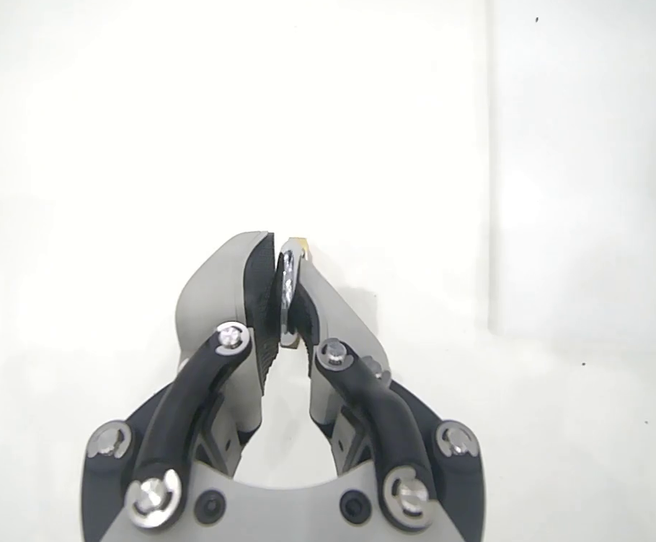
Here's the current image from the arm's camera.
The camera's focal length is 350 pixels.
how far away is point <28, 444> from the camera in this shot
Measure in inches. 6.2
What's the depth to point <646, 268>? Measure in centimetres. 18.1
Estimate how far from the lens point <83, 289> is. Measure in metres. 0.164
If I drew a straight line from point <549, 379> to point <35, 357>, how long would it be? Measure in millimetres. 262
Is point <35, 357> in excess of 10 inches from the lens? no
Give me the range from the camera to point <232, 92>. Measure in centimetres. 17.5
